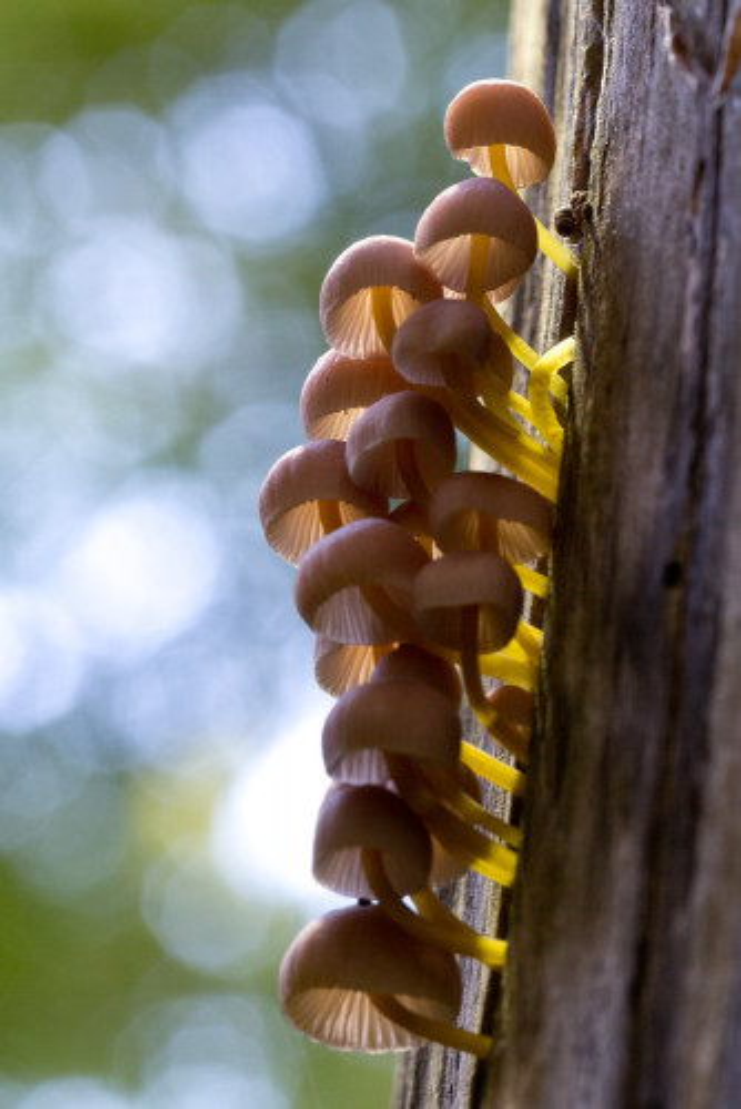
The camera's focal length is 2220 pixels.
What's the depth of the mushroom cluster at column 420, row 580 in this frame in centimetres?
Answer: 21.2
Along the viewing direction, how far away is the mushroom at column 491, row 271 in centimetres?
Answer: 24.3
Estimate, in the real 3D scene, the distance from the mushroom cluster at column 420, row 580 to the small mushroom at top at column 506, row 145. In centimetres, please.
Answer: 6.8
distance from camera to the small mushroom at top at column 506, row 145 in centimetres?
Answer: 25.7
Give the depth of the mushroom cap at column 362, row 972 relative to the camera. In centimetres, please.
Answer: 20.8
